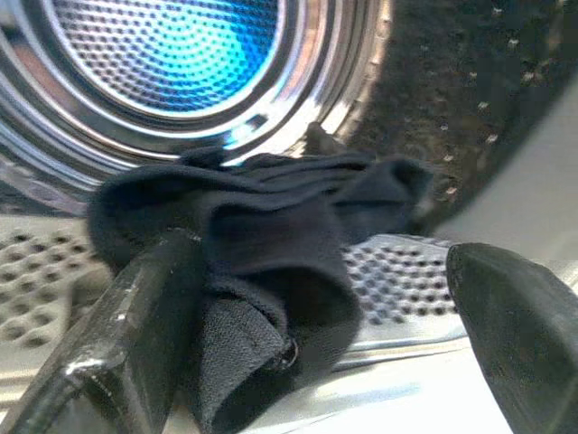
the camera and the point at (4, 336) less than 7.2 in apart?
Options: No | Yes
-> Yes
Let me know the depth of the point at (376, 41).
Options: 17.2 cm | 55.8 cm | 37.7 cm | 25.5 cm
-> 55.8 cm
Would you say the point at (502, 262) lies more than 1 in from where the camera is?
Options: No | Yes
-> Yes
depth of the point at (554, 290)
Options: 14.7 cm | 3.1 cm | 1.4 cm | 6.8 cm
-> 6.8 cm
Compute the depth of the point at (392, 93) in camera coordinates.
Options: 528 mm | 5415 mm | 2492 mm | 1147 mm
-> 528 mm
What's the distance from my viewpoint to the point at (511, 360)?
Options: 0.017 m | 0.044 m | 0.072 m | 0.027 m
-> 0.072 m
